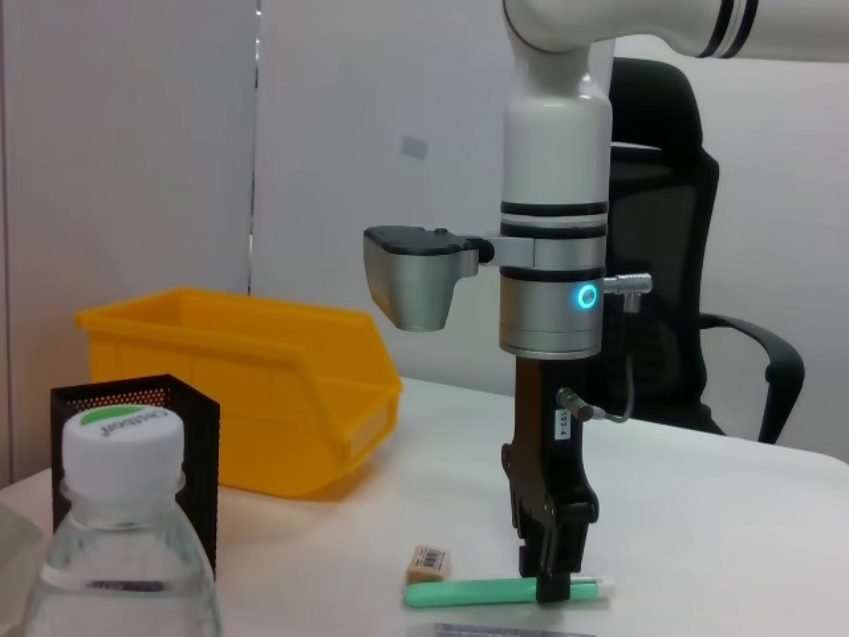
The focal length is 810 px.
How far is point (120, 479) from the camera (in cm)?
21.7
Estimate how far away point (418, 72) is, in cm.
88.9
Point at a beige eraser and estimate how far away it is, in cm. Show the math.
Pixel: (429, 564)
Endpoints: (409, 565), (449, 565)
Size in pixels = 449 - 409 = 40 px
Real size: about 2.4 cm
Distance = focal length * real size / size in pixels = 810 * 2.4 / 40 = 48.6 cm
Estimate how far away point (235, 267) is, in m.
0.947
